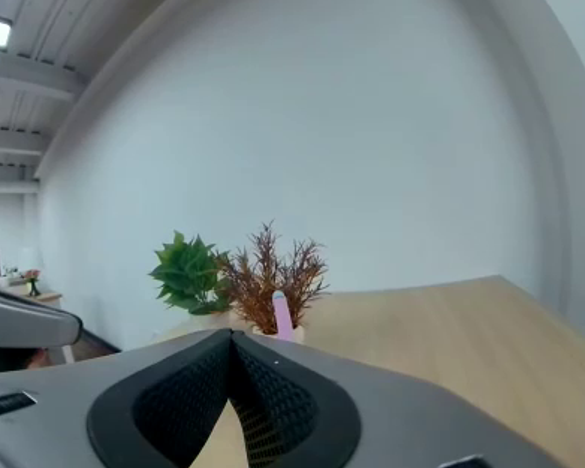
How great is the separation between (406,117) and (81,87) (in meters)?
3.178

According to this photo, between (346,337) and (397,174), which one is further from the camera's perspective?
(397,174)

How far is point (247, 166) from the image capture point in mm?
1012

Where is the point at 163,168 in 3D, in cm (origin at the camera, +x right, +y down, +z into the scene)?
(-78.8, -40.9, 120.9)

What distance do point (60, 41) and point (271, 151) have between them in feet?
8.536

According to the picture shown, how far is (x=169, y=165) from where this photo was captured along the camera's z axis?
118.6 centimetres

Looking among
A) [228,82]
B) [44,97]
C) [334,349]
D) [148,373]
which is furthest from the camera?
[44,97]

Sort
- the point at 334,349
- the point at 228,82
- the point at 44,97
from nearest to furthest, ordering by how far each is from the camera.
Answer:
the point at 334,349, the point at 228,82, the point at 44,97

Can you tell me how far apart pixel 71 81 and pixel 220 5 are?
2.155m

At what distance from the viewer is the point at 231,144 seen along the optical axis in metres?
1.024

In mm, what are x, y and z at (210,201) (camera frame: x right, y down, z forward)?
(-424, -170, 1110)

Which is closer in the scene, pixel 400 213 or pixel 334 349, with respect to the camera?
pixel 334 349

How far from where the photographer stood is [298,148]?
922 mm

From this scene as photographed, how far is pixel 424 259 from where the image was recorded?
817 millimetres

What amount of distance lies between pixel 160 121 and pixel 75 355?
2986 mm

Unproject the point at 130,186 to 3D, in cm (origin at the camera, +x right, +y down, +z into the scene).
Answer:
(-117.4, -34.4, 135.5)

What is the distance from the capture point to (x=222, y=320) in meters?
0.542

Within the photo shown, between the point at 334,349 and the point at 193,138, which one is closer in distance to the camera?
the point at 334,349

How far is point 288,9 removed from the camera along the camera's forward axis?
82.6cm

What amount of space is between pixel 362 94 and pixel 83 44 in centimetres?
271.5

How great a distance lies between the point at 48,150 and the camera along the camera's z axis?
2.029 m

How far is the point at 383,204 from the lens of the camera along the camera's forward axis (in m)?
0.845

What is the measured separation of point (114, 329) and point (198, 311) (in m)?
2.138
